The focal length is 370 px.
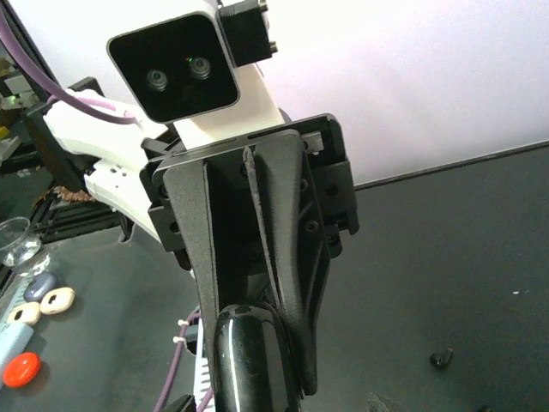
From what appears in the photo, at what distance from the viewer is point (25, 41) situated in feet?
1.807

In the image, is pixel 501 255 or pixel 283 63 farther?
pixel 283 63

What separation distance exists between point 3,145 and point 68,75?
718 mm

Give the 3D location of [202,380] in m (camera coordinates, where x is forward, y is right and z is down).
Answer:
(0.482, -0.094, 0.228)

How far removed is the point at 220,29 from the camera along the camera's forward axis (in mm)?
138

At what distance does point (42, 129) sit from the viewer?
0.399 metres

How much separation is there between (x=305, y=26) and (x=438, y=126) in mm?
320

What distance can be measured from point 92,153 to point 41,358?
1.226ft

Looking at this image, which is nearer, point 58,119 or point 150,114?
point 150,114

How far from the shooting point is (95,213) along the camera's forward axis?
83.6 cm

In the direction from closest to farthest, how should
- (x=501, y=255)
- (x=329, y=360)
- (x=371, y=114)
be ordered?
(x=329, y=360), (x=501, y=255), (x=371, y=114)

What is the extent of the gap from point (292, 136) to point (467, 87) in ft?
2.077

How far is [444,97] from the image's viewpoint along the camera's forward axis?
66.7cm

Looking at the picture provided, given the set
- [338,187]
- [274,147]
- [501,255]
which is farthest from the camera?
[501,255]

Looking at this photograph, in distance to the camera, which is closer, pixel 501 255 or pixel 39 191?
pixel 501 255

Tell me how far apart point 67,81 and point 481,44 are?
0.689 m

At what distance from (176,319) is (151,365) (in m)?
0.073

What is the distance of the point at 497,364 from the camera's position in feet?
1.388

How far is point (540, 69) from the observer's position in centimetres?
65.1

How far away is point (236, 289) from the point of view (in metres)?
0.145

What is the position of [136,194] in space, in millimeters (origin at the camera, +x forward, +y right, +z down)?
(438, -163, -14)

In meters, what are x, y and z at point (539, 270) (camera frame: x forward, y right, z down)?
(0.497, 0.357, 0.087)

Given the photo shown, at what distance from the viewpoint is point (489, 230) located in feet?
1.859
